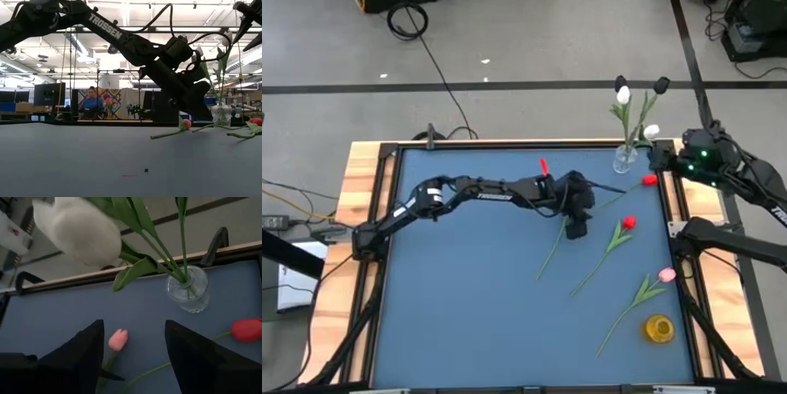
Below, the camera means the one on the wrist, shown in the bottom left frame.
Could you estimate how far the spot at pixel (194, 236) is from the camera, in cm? Its depth is about 142.5 centimeters.
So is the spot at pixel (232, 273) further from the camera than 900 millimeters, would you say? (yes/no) no
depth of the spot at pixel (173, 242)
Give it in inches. The camera is 59.0 inches from the spot at pixel (173, 242).
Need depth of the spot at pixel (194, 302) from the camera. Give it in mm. Around 295 millimeters.
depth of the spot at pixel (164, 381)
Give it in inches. Maybe 13.0 inches.
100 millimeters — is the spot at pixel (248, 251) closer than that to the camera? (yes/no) no
